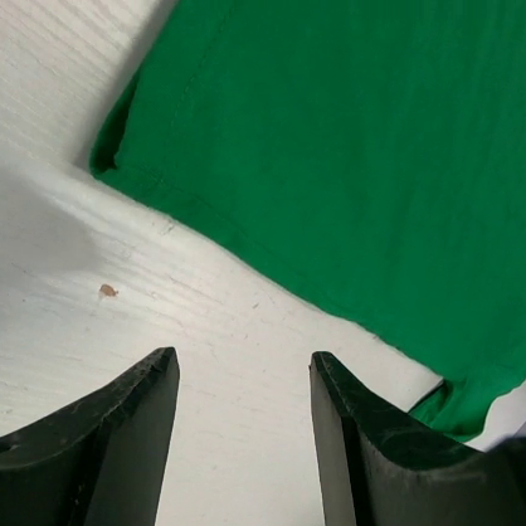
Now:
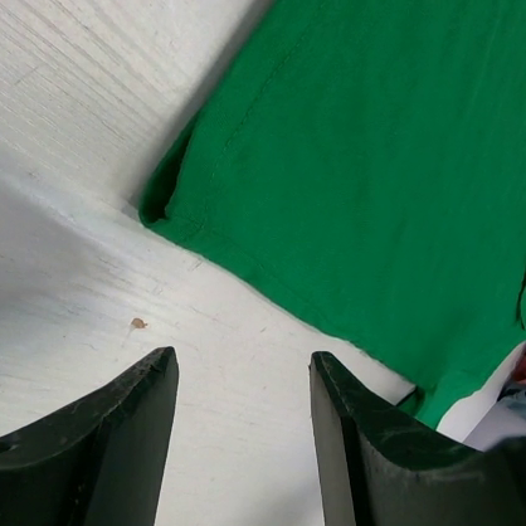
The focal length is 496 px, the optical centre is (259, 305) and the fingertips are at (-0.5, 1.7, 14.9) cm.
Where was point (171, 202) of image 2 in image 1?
[120, 149]
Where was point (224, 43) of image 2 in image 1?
out of view
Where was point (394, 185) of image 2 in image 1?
[395, 149]
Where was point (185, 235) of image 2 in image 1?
[143, 190]
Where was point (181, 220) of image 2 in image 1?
[135, 171]
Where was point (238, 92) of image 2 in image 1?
[192, 30]
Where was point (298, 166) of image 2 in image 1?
[276, 120]
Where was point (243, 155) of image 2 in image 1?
[206, 104]
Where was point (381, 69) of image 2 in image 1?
[366, 11]
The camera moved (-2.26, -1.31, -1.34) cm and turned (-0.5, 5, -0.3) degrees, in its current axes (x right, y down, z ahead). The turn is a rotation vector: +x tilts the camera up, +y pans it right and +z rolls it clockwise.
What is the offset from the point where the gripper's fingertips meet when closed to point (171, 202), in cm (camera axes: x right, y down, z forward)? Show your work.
Match in image 1: (120, 149)
Lens distortion: small
Corrected for the turn = (120, 149) rotated by (0.5, -5, 0.3) degrees = (72, 139)
Parallax in x = 72 − 171 = -99 px
Pixels from centre = 72 − 259 = -187 px
Depth = (focal length × move right − pixels from centre × move ahead) ÷ parallax = (496 × (-2.26) − (-187) × (-1.34)) ÷ (-99) = (-1120.96 − 250.58) ÷ (-99) = -1371.54 ÷ (-99) = 13.9 cm
Right of the camera = (x − centre x) × depth ÷ focal length = (171 − 259) × 13.9 ÷ 496 = -2.5 cm
Down from the camera = (y − centre y) × depth ÷ focal length = (202 − 305) × 13.9 ÷ 496 = -2.9 cm
From the fingertips = (right, down, depth) − fingertips = (-2.5, -2.9, 13.9) − (-0.5, 1.7, 14.9) = (-2.0, -4.6, -1.0) cm
Is that point where the fingertips would close? no
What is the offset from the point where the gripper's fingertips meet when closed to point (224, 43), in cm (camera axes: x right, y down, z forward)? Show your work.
Match in image 1: out of view, so can't triangulate
Depth by eye ≈ 13.3 cm
Right of the camera = (x − centre x) × depth ÷ focal length = (224 − 259) × 13.3 ÷ 496 = -0.9 cm
Down from the camera = (y − centre y) × depth ÷ focal length = (43 − 305) × 13.3 ÷ 496 = -7.0 cm
From the fingertips = (right, down, depth) − fingertips = (-0.9, -7.0, 13.3) − (-0.5, 1.7, 14.9) = (-0.4, -8.7, -1.6) cm
Is that point where the fingertips would close? no
